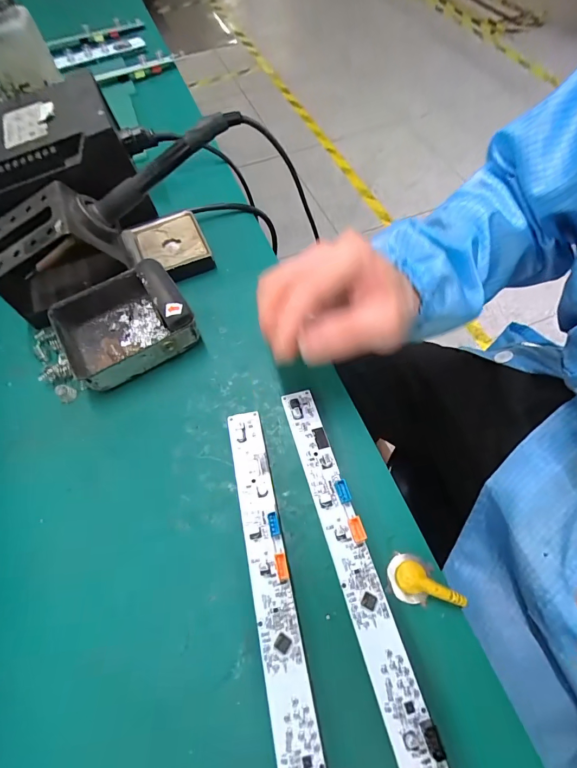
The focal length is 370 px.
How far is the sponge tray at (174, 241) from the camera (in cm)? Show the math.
Opposite edges: (136, 261), (205, 237)
True size ~ 6.6 cm
Size in pixels = sqrt((205 - 136)**2 + (261 - 237)**2) = 73 px
Depth = focal length * true size / size in pixels = 370 * 6.6 / 73 = 33.5 cm
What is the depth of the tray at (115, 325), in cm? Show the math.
Opposite edges: (66, 357), (183, 297)
True size ~ 10.2 cm
Size in pixels = sqrt((183 - 66)**2 + (357 - 297)**2) = 131 px
Depth = focal length * true size / size in pixels = 370 * 10.2 / 131 = 28.8 cm
